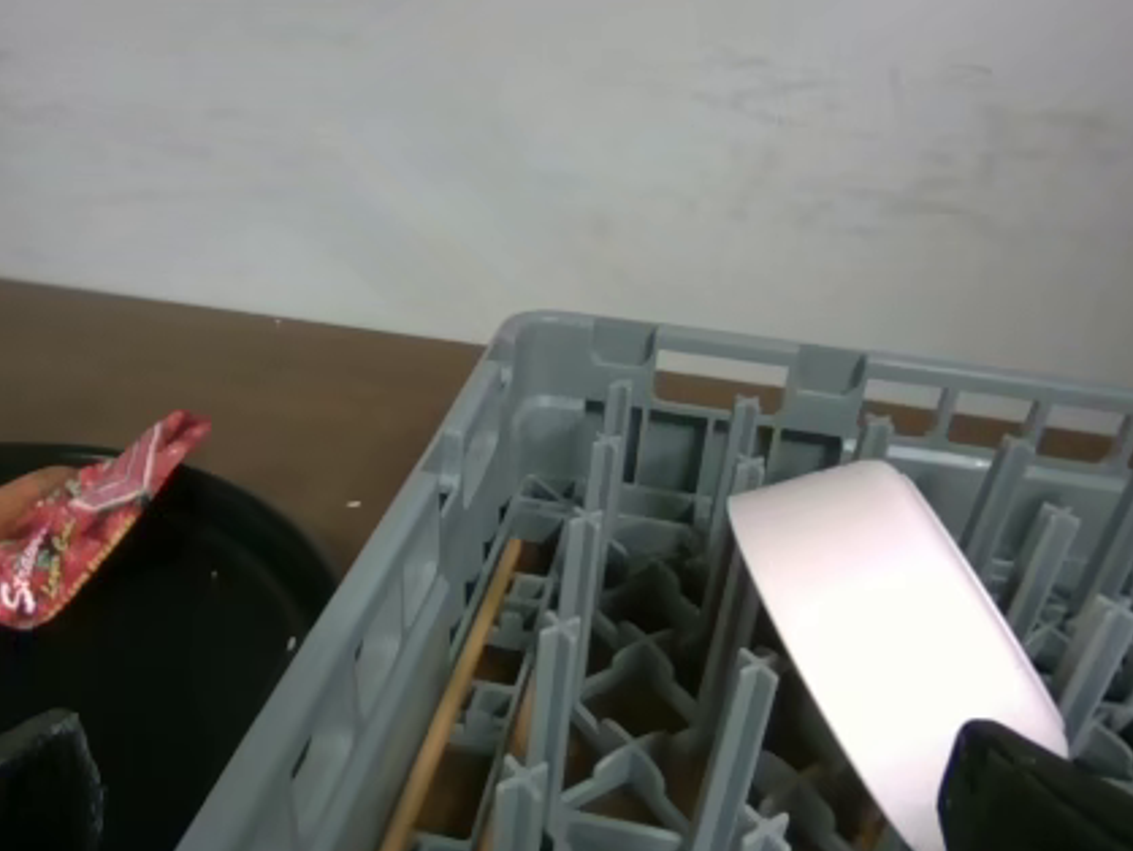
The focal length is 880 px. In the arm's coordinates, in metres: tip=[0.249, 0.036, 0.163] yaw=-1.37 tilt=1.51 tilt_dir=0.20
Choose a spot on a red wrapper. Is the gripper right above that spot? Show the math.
Red wrapper: pixel (12, 589)
Where the gripper would land: below the image
Error right in the image ≈ -0.198 m
Error up in the image ≈ 0.222 m
Image right, in the arm's axes = (cos(yaw), sin(yaw)) = (cos(-1.37), sin(-1.37)) = (0.199, -0.980)
Image up, in the arm's axes = (-sin(yaw), cos(yaw)) = (0.980, 0.199)
Move = error right · image right + error up · image up = -0.198 · (0.199, -0.980) + 0.222 · (0.980, 0.199) = (0.178, 0.238) m
New position = tip + move = (0.249, 0.036) + (0.178, 0.238) = (0.427, 0.274) m
Distance to move = √(0.178² + 0.238²) = 0.297 m
Lined up (within 0.02 m)? 0.297 ≥ 0.02, so no
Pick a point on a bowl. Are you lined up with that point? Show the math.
Bowl: pixel (903, 649)
Where the gripper would land: below the image
Error right in the image ≈ 0.106 m
Error up in the image ≈ 0.108 m
Image right, in the arm's axes = (cos(yaw), sin(yaw)) = (cos(-1.37), sin(-1.37)) = (0.199, -0.980)
Image up, in the arm's axes = (-sin(yaw), cos(yaw)) = (0.980, 0.199)
Move = error right · image right + error up · image up = 0.106 · (0.199, -0.980) + 0.108 · (0.980, 0.199) = (0.127, -0.082) m
New position = tip + move = (0.249, 0.036) + (0.127, -0.082) = (0.376, -0.046) m
Distance to move = √(0.127² + (-0.082)²) = 0.151 m
Lined up (within 0.02 m)? 0.151 ≥ 0.02, so no
